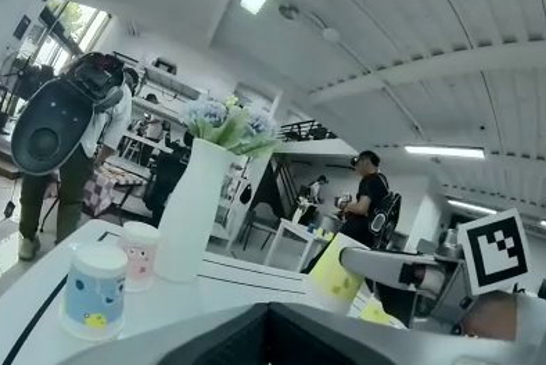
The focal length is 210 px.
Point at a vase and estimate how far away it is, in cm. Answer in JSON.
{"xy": [190, 213], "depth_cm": 32.4}
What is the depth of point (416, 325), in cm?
17.4
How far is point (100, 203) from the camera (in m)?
1.23
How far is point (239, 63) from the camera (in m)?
2.97
